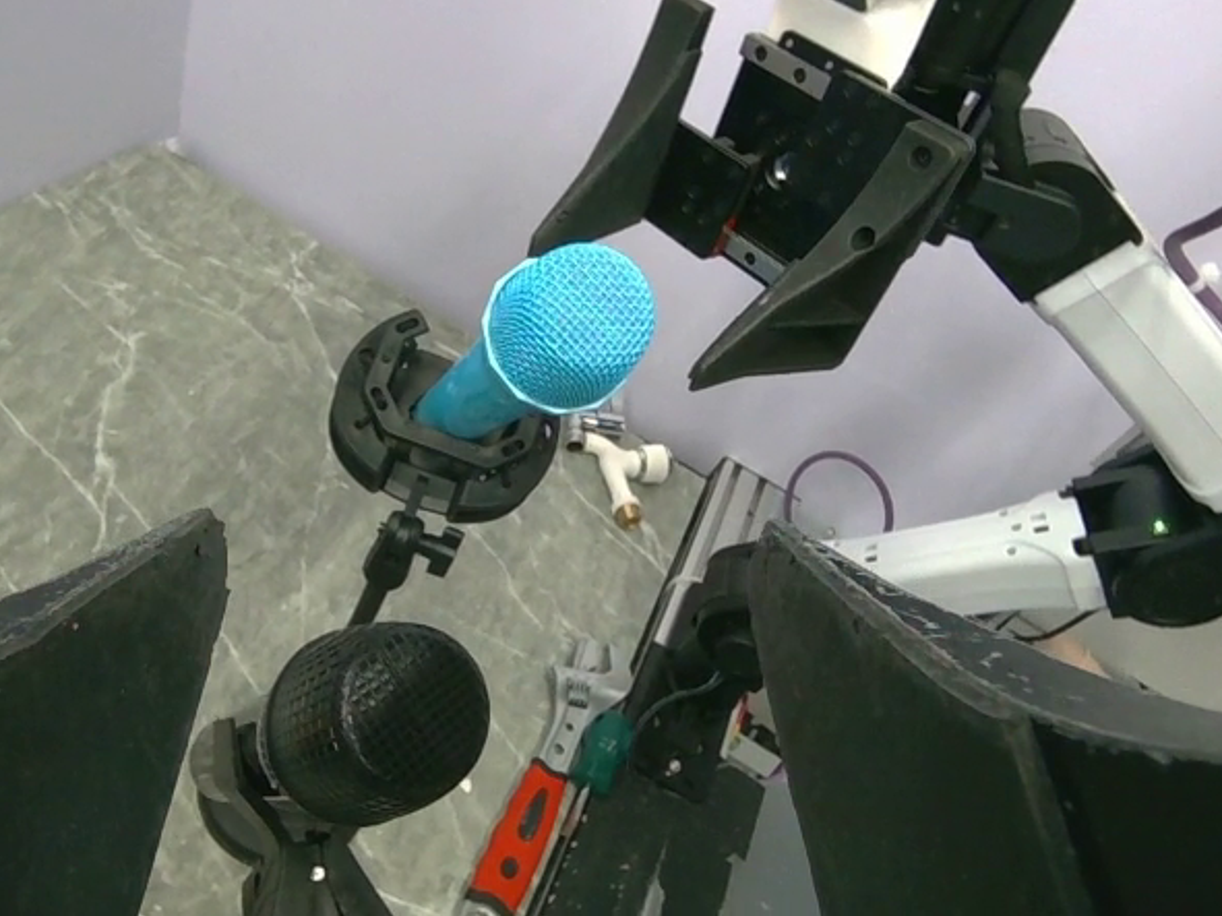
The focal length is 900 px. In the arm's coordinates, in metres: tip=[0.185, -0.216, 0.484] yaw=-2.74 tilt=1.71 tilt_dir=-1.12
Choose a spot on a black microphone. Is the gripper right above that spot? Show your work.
Black microphone: pixel (369, 737)
Going straight down, the gripper lands at: (402, 699)
Gap right in the picture: about -0.004 m
Gap up in the picture: about -0.008 m
Picture right, in the arm's axes = (cos(yaw), sin(yaw)) = (cos(-2.74), sin(-2.74)) = (-0.920, -0.391)
Picture up, in the arm's axes = (-sin(yaw), cos(yaw)) = (0.391, -0.920)
Move = gap right * picture right + gap up * picture up = -0.004 * (-0.920, -0.391) + (-0.008) * (0.391, -0.920) = (0.001, 0.009) m
New position = tip + move = (0.185, -0.216) + (0.001, 0.009) = (0.186, -0.207) m
Length of the move = sqrt(0.001^2 + 0.009^2) = 0.009 m
Lined up (within 0.02 m)? 0.009 < 0.02, so yes
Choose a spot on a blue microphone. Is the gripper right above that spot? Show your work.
Blue microphone: pixel (571, 313)
Going straight down, the gripper lands at: (402, 699)
Gap right in the picture: about 0.027 m
Gap up in the picture: about 0.106 m
Picture right, in the arm's axes = (cos(yaw), sin(yaw)) = (cos(-2.74), sin(-2.74)) = (-0.920, -0.391)
Picture up, in the arm's axes = (-sin(yaw), cos(yaw)) = (0.391, -0.920)
Move = gap right * picture right + gap up * picture up = 0.027 * (-0.920, -0.391) + 0.106 * (0.391, -0.920) = (0.017, -0.108) m
New position = tip + move = (0.185, -0.216) + (0.017, -0.108) = (0.202, -0.324) m
Length of the move = sqrt(0.017^2 + (-0.108)^2) = 0.109 m
Lined up (within 0.02 m)? 0.109 >= 0.02, so no
